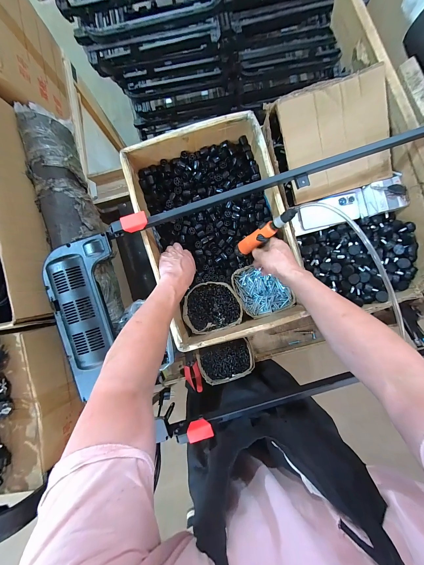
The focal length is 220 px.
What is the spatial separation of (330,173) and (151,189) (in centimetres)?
48.7

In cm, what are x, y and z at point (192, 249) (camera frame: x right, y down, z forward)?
(-5.7, -9.6, 65.1)

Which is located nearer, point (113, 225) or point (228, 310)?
point (113, 225)

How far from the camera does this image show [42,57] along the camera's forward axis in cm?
63.2

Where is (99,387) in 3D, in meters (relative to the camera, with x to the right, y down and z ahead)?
(-0.149, 0.139, 0.295)

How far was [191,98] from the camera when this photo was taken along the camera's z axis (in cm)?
138.1

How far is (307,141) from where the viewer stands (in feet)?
1.94

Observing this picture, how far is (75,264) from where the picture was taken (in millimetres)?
512

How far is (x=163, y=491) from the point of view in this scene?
30.59 inches

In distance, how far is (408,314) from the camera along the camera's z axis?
0.69 m

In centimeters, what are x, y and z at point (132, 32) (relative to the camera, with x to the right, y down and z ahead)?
(-26.8, -84.4, 75.1)

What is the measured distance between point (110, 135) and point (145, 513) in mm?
1290

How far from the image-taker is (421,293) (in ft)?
1.81

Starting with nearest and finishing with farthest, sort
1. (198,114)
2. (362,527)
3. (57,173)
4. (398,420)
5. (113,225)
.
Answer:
1. (362,527)
2. (398,420)
3. (113,225)
4. (57,173)
5. (198,114)

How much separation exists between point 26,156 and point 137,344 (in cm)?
57.0

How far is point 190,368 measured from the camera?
2.384ft

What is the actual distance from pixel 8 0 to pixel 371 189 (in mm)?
1014

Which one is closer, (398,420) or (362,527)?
(362,527)

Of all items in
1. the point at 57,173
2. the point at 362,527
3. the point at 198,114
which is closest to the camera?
the point at 362,527

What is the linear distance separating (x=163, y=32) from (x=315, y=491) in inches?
50.00

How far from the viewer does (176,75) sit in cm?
97.6

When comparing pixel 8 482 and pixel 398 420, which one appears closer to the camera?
pixel 398 420

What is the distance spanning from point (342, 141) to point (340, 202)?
0.15 m
